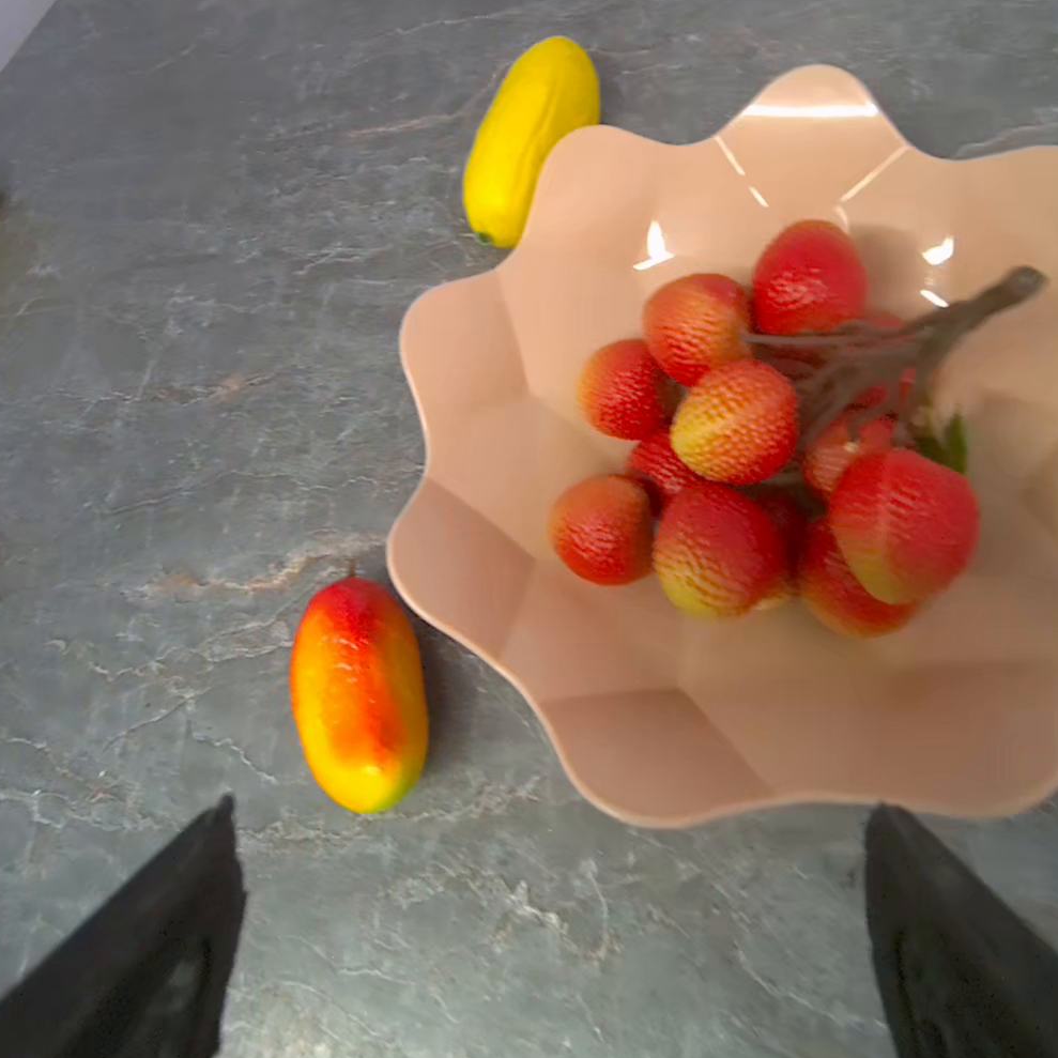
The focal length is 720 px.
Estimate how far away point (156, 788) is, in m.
0.304
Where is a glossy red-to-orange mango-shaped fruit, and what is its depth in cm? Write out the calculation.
Position in the image: (357, 679)
Opposite edges: (292, 703), (421, 687)
Apparent span = √((421 - 292)² + (703 - 687)²) = 130 px
True span ≈ 4.6 cm
Depth = focal length × true span / apparent span = 720 × 4.6 / 130 = 25.5 cm
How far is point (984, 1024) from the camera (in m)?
0.069
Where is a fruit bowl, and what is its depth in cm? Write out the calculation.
Position in the image: (700, 719)
Opposite edges: (803, 69), (825, 799)
Apparent span = √((825 - 803)² + (799 - 69)²) = 730 px
True span ≈ 23.8 cm
Depth = focal length × true span / apparent span = 720 × 23.8 / 730 = 23.5 cm
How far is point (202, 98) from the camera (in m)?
0.516
